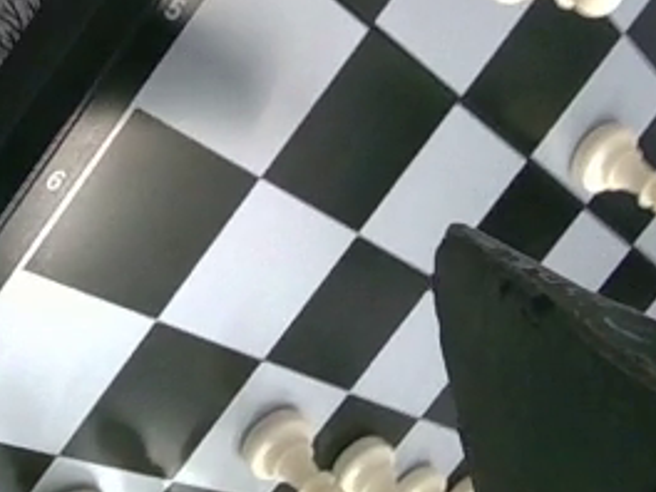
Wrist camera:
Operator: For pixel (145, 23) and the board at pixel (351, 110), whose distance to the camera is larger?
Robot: the board at pixel (351, 110)
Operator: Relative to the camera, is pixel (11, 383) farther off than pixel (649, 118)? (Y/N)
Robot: N
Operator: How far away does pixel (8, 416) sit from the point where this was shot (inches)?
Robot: around 6.5 inches
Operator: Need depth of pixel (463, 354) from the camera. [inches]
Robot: around 5.5 inches
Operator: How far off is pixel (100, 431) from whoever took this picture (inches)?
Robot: around 7.1 inches
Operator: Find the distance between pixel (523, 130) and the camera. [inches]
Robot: around 8.3 inches
